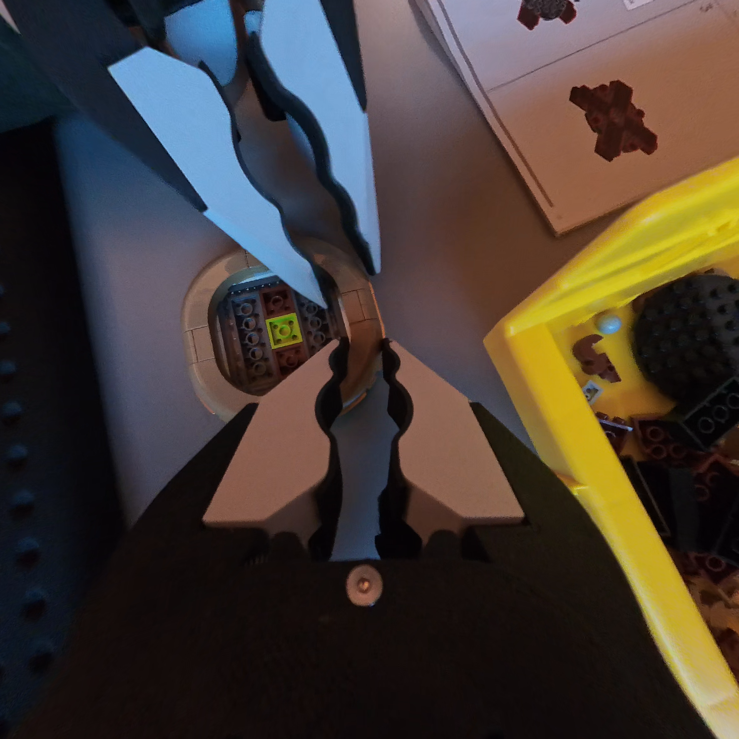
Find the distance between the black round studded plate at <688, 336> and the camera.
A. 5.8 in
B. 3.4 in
A
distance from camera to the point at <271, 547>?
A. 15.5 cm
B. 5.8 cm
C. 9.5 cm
B
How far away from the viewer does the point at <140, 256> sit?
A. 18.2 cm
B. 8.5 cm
A
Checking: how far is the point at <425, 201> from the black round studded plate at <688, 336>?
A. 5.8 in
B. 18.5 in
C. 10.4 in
A
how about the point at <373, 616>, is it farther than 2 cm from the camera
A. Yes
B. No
A
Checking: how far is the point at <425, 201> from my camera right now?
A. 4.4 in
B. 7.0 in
B
